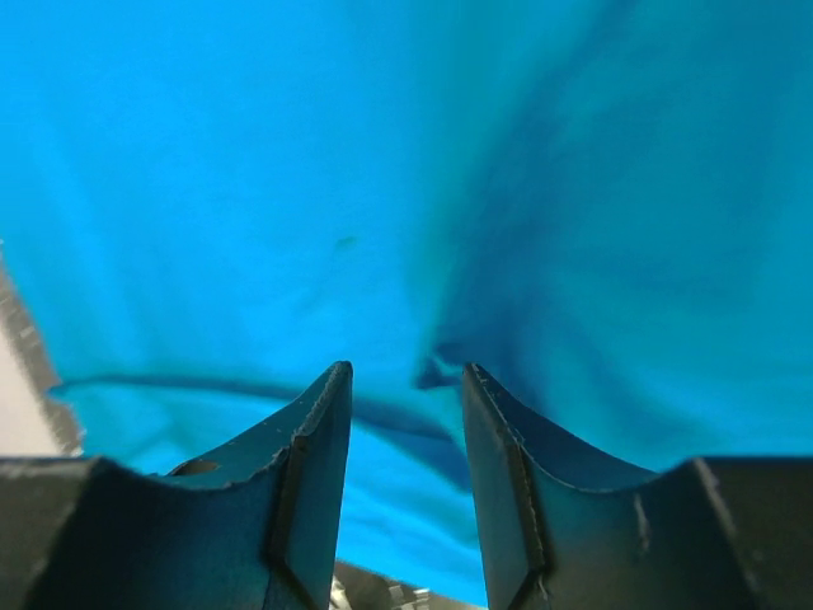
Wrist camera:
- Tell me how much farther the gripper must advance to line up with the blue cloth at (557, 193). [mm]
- 40 millimetres
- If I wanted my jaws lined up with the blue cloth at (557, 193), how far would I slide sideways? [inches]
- Right 1.8 inches
